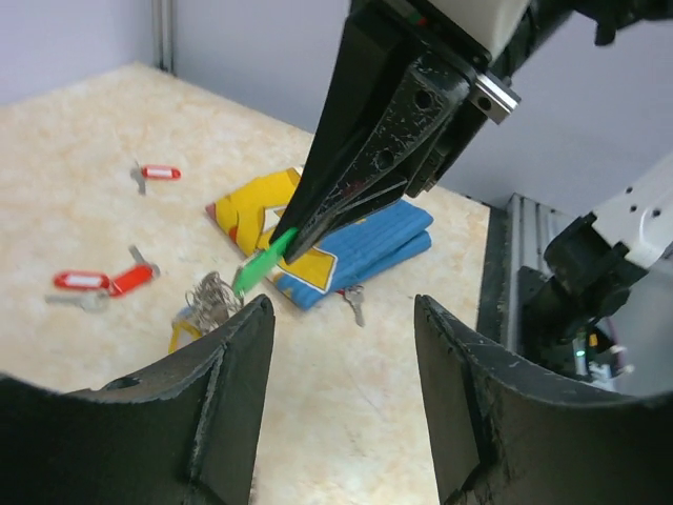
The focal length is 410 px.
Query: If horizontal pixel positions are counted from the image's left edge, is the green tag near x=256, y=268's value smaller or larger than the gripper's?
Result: smaller
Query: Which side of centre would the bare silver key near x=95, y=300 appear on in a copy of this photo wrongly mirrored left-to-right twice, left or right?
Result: left
